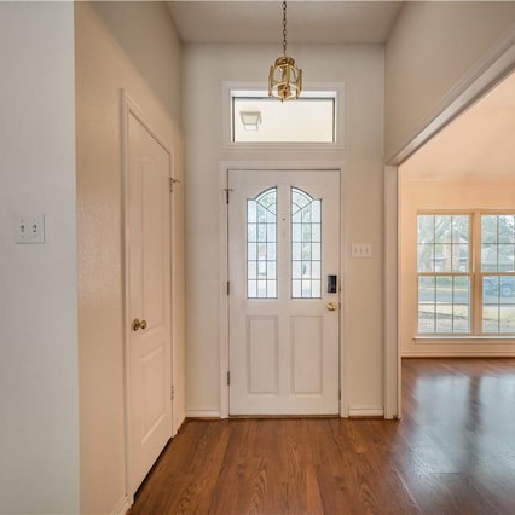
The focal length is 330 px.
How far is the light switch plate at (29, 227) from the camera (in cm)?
137.0
